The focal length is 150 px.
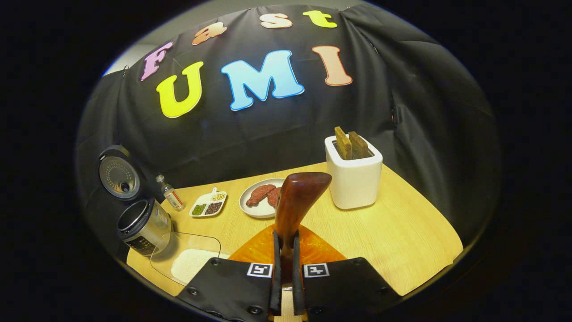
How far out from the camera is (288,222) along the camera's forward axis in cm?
9.8

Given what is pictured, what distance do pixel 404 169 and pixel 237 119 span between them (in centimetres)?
95.1

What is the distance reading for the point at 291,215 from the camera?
9.6 cm

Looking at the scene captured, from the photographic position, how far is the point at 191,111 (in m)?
0.573

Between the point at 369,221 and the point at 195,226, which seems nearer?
the point at 369,221

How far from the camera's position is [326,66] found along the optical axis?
546mm

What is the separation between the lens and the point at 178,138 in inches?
24.28

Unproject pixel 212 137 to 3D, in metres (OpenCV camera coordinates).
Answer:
(-0.376, -0.150, 0.653)

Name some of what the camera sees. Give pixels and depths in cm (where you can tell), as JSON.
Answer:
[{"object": "cooker", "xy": [143, 226]}, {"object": "light wooden table", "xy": [402, 236]}, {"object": "white square chopstick holder", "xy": [354, 179], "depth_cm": 28.9}, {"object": "reddish-brown wooden spoon", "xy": [297, 201], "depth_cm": 9.0}, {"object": "round white plate", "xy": [260, 210], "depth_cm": 43.7}]

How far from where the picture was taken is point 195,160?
68.6cm

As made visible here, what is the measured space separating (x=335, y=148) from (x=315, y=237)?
0.327 metres

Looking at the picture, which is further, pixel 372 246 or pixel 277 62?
pixel 277 62

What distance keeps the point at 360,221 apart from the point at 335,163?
7.01 inches

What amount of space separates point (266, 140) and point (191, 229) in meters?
0.560

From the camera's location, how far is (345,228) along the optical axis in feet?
0.951

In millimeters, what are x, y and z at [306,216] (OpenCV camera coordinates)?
(56, 165, 372)

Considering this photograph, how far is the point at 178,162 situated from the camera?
0.671 m

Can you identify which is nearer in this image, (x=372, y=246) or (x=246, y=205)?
(x=372, y=246)
